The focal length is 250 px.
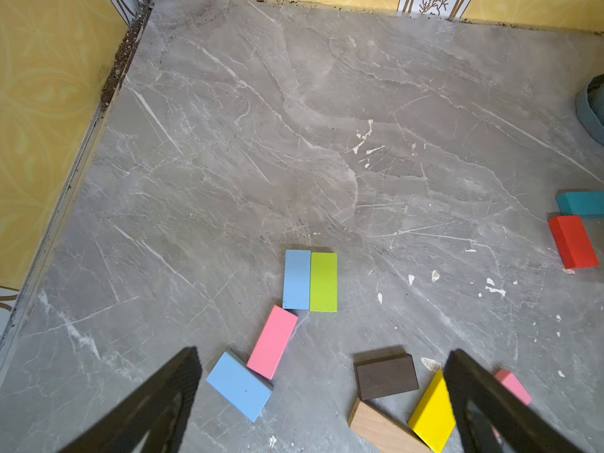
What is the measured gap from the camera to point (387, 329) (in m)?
0.28

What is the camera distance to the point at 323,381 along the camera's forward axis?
26.6 centimetres

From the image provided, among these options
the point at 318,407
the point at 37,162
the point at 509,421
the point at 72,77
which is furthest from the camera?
the point at 72,77

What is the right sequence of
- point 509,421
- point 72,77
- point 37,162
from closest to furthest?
point 509,421 < point 37,162 < point 72,77

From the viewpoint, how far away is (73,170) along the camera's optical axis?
380mm

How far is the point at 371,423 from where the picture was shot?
0.24 meters

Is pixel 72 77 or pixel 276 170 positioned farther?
pixel 72 77

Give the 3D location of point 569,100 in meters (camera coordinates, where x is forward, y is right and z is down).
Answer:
(0.368, 0.424, -0.186)

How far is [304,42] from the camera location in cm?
40.9

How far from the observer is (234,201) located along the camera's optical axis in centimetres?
32.8

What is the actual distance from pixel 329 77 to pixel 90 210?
0.37m

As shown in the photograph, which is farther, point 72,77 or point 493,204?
point 72,77

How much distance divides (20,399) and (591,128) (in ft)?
2.50

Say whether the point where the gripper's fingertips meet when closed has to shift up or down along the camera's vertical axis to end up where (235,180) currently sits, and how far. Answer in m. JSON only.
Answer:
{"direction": "up", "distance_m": 0.105}

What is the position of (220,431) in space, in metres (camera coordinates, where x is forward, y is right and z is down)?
(0.257, -0.078, 0.186)

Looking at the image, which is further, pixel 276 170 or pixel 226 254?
pixel 276 170

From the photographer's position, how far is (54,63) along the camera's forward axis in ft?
1.15

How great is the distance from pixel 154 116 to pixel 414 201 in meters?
0.38

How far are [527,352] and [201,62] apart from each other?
0.56 m

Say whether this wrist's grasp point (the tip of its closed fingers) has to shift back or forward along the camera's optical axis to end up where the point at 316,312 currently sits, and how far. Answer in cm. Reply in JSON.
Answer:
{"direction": "forward", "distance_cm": 19.0}

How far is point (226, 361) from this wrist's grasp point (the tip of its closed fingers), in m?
0.20

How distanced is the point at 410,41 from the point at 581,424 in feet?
1.70

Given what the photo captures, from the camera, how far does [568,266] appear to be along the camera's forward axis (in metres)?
0.29

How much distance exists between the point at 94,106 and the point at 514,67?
26.64 inches

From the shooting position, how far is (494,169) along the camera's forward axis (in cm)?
33.5

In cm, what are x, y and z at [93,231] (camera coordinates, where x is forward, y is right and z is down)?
(31.9, -24.8, 0.6)

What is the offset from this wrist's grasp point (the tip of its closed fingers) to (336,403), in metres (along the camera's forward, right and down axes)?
(0.164, 0.030, 0.120)
